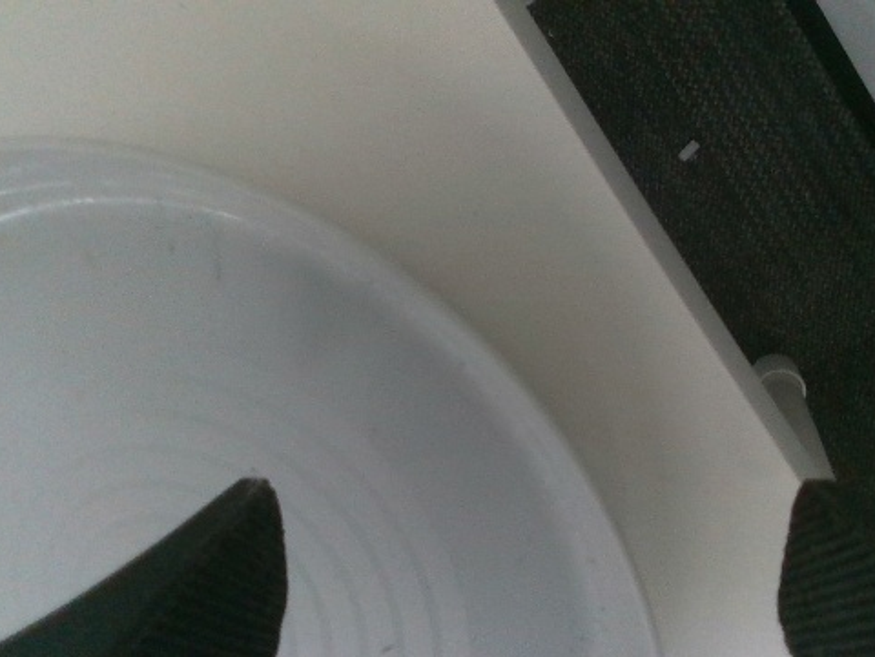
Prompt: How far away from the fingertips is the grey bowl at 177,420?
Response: The grey bowl at 177,420 is 7.8 centimeters away.

